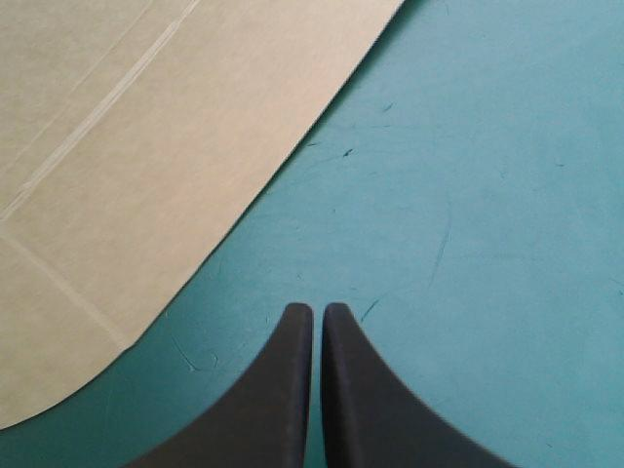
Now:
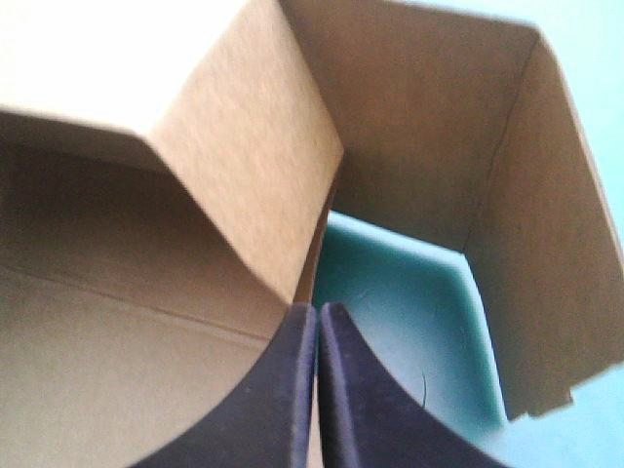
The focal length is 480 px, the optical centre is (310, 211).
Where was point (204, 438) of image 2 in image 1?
on the gripper
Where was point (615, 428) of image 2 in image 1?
out of view
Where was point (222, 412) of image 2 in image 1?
on the gripper
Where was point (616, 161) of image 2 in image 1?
out of view
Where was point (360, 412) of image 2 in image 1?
on the gripper
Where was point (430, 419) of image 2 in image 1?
on the gripper
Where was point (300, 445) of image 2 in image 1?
on the gripper
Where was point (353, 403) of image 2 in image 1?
on the gripper
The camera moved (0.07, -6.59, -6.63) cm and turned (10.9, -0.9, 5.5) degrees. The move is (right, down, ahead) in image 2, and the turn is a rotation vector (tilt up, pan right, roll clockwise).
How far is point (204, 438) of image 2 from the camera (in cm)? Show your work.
Same point in image 1: it moves with the camera, so can't triangulate
Estimated depth ≈ 6.5 cm
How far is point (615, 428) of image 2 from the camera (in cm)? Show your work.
Same point in image 1: out of view, so can't triangulate
Estimated depth ≈ 27.0 cm
